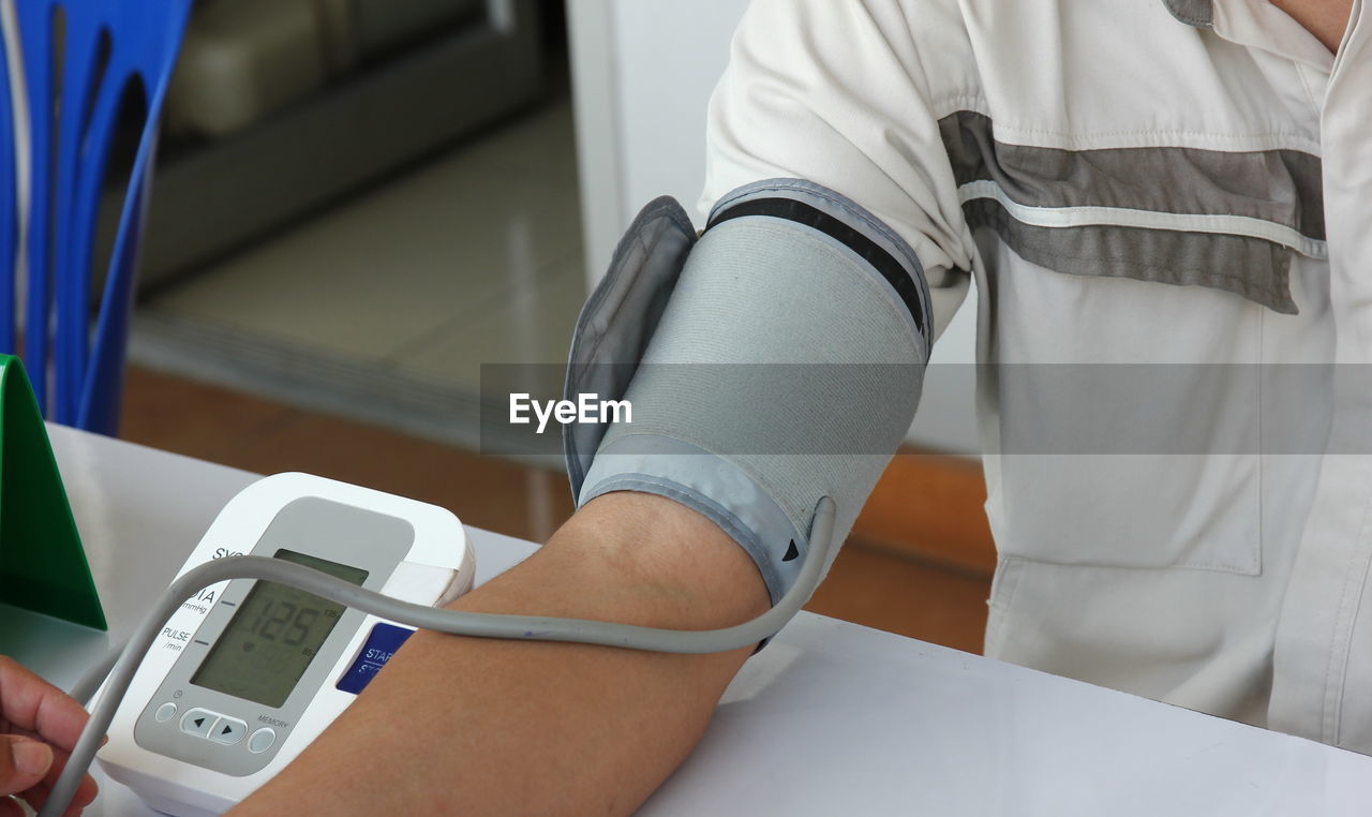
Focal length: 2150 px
depth at the blood pressure cuff at (752, 366) ... 79 centimetres.
range the digital display screen at (273, 636) to the blood pressure cuff at (752, 366) ... 20 centimetres.
closer to camera (point (546, 580) vs point (1369, 547)) ... Point (546, 580).
Euclidean point (1284, 25)–point (949, 148) ... 14 centimetres.
estimated depth of the digital display screen at (273, 636) ... 76 centimetres.
point (1369, 547) / point (546, 580) distance ... 36 centimetres.
